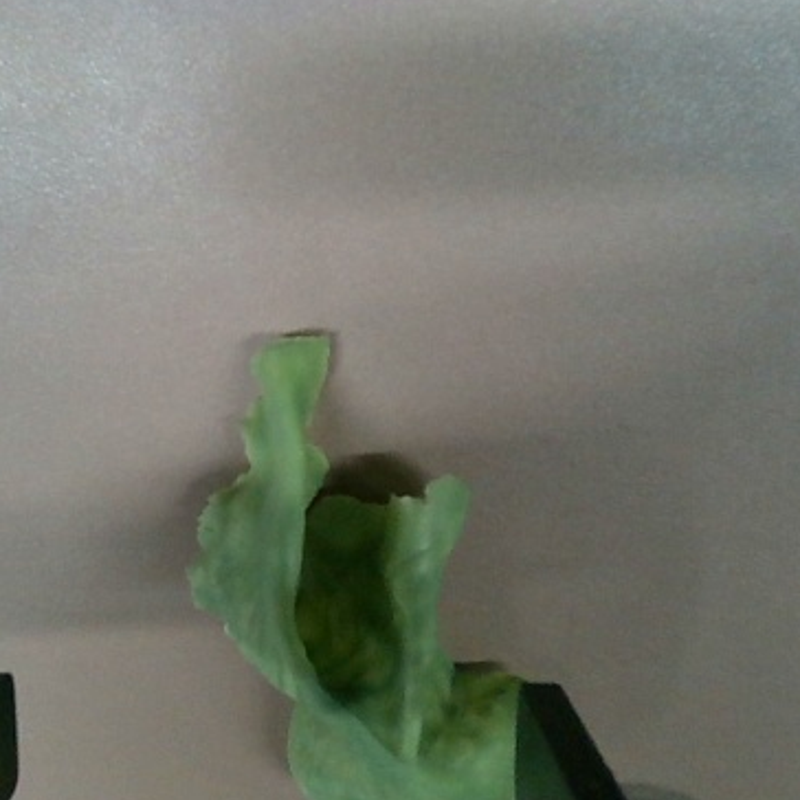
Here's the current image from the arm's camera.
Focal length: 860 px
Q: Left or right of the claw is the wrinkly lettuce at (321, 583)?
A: right
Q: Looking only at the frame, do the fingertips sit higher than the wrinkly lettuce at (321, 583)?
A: no
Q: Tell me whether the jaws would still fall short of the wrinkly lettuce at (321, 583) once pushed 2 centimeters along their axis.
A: yes
